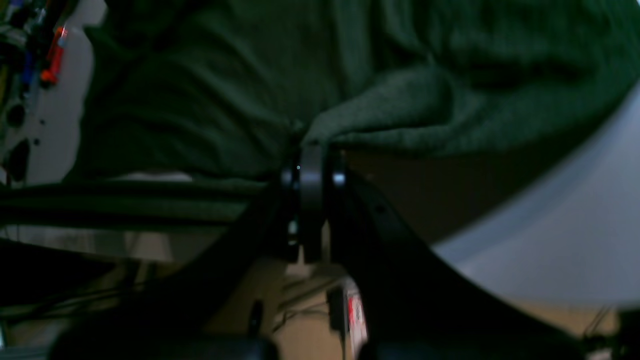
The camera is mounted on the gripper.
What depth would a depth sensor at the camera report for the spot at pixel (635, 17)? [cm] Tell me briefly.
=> Roughly 13.6cm from the viewpoint.
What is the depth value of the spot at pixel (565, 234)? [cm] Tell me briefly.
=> I'd estimate 14.1cm.
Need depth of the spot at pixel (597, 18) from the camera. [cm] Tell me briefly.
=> The spot at pixel (597, 18) sits about 14.2cm away.
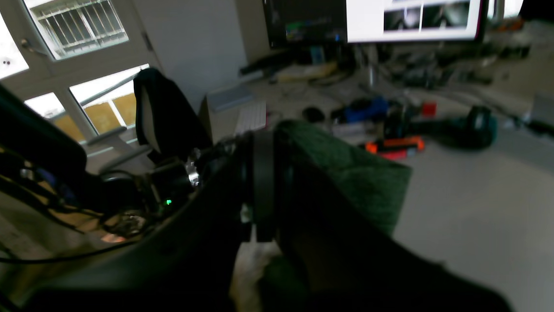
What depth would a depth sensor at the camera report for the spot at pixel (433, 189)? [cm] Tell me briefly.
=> Roughly 45.1cm from the viewpoint.
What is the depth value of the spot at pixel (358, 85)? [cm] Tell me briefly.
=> I'd estimate 87.7cm.
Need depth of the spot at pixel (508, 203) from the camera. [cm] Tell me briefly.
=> The spot at pixel (508, 203) sits about 39.7cm away.
